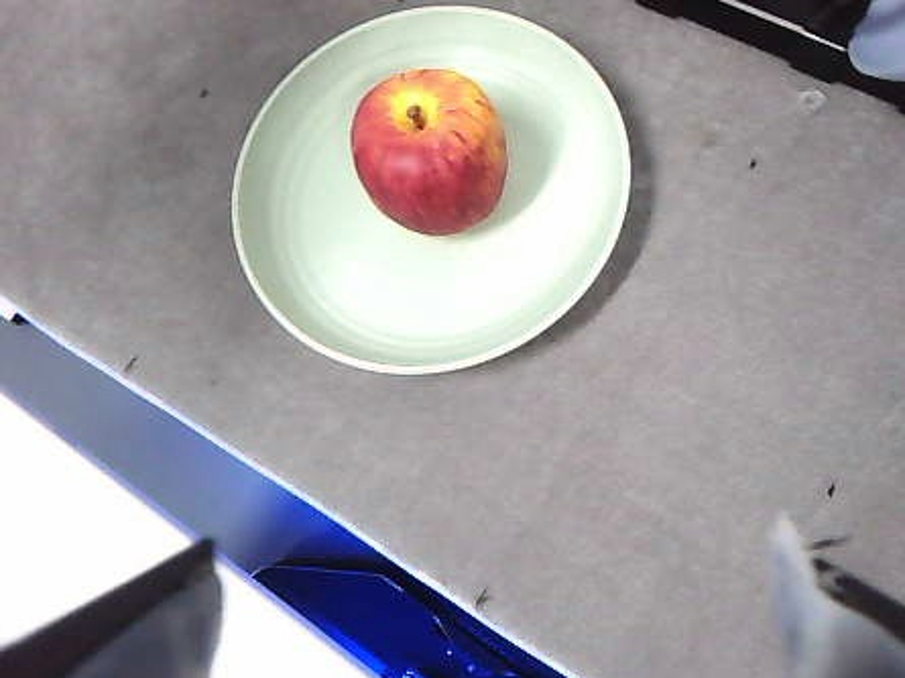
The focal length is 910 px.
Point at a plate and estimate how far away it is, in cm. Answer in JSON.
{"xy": [346, 281], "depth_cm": 46.2}
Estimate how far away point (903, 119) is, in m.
0.451
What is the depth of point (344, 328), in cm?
45.3
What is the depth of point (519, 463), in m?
0.431
